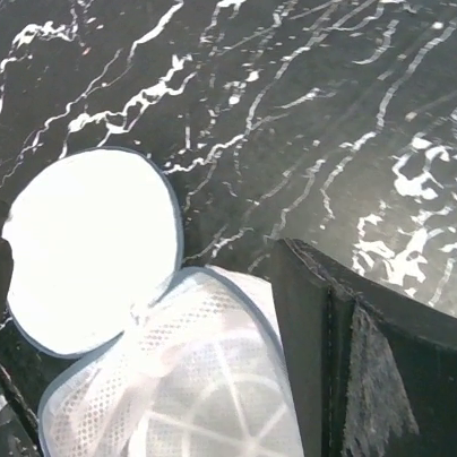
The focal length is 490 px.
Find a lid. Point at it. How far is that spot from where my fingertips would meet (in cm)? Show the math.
Where the fingertips would meet: pixel (139, 247), depth ≈ 14.9 cm
Lid: pixel (91, 230), depth ≈ 35.8 cm
Forward = object depth − fingertip depth = 35.8 − 14.9 = 20.9 cm
Right of the fingertips ≈ -4.7 cm
Down from the fingertips ≈ 1.2 cm
Distance = √(forward² + right² + down²) = √(20.9² + (-4.7)² + 1.2²) = 21.5 cm
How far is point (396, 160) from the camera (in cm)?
32.3
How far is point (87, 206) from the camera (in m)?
0.367
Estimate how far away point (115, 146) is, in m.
0.395
